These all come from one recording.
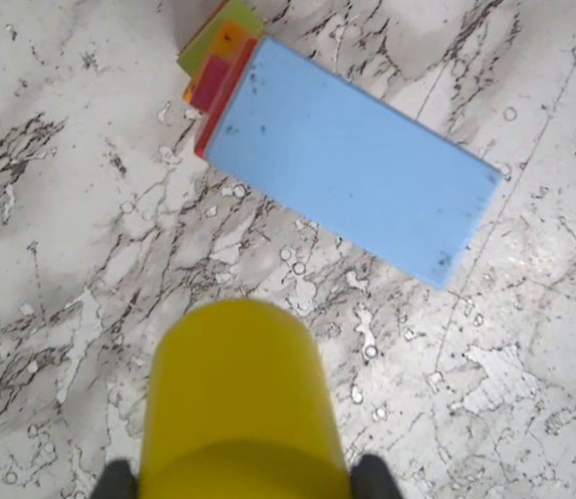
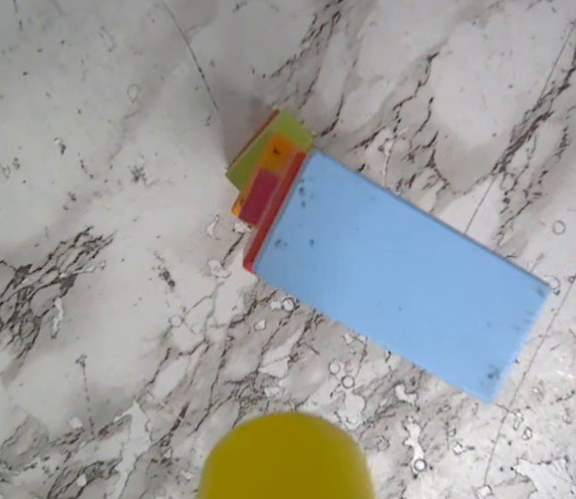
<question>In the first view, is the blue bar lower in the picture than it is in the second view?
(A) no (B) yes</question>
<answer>(A)</answer>
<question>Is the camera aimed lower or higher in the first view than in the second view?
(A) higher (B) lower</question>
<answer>(B)</answer>
